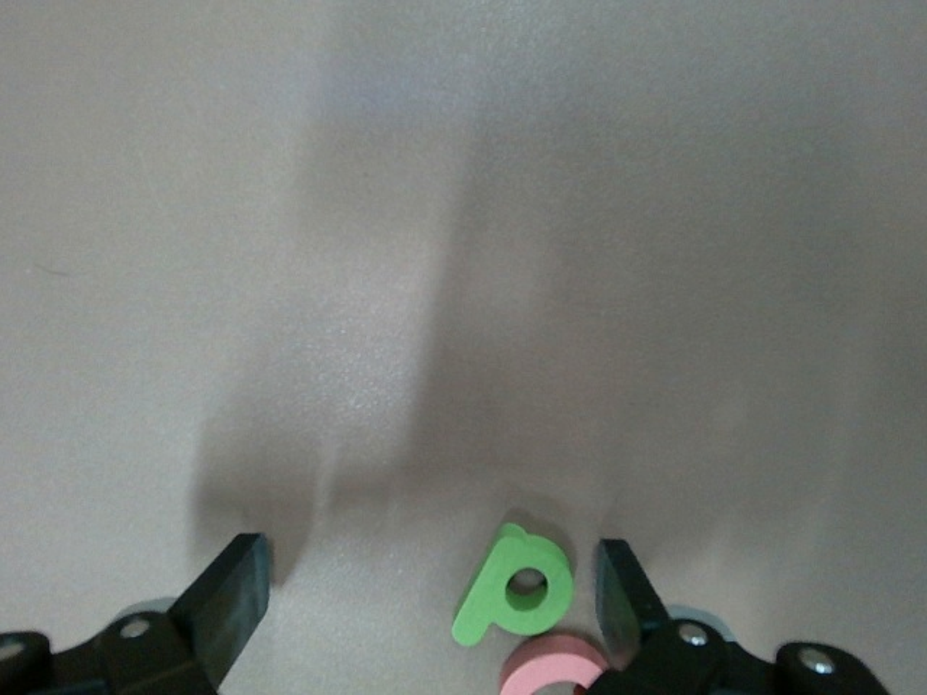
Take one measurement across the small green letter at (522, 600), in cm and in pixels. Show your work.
Physical size: about 2.5 cm
Opposite edges: (474, 576), (560, 619)
Size in the image = sqrt((560 - 474)^2 + (619 - 576)^2) = 96 px
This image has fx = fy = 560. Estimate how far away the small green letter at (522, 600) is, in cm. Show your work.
Depth = focal length * physical size / size in the image = 560 * 2.5 / 96 = 14.6 cm
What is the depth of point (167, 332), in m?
0.144
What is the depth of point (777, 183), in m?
0.136
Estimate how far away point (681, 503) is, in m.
0.145
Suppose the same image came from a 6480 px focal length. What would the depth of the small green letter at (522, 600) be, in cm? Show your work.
Depth = focal length * physical size / size in the image = 6480 * 2.5 / 96 = 168.8 cm
